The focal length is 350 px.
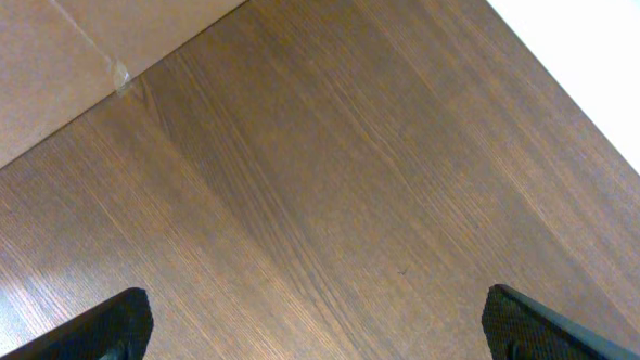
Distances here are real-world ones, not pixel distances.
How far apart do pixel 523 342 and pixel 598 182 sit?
483 millimetres

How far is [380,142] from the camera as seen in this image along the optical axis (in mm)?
413

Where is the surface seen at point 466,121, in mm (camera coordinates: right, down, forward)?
(182, -72, 434)

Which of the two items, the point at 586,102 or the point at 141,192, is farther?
the point at 586,102

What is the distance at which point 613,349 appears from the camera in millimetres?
61

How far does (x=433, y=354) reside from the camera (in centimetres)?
38.6

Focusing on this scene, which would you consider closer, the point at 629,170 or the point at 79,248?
the point at 79,248

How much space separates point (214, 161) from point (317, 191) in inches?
4.62

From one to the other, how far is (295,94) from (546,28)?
1.056ft

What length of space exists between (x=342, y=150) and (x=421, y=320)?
0.689 ft

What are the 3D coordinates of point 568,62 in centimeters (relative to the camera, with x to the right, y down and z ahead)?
(31.2, -14.7, 43.6)

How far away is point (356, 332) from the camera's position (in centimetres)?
37.8

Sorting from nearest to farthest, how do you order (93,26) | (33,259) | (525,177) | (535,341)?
(535,341), (33,259), (93,26), (525,177)

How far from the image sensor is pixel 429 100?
1.413 feet

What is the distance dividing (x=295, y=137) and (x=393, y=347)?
25.5 cm

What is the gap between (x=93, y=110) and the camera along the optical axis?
0.375 metres

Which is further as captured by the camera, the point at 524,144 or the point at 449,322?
the point at 524,144

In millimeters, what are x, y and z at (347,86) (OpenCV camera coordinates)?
(33, -111, 418)

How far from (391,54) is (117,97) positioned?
1.043 feet

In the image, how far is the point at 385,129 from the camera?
0.417 metres

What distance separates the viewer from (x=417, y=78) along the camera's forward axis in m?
0.433

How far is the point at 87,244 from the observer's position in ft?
1.165

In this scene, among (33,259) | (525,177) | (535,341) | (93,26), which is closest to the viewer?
(535,341)
